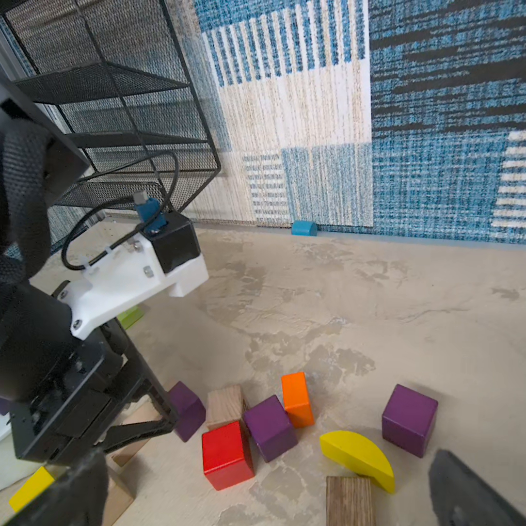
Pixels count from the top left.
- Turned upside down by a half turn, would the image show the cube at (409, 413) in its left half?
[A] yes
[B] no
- A
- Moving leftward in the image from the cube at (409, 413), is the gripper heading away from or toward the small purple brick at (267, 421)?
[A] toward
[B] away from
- A
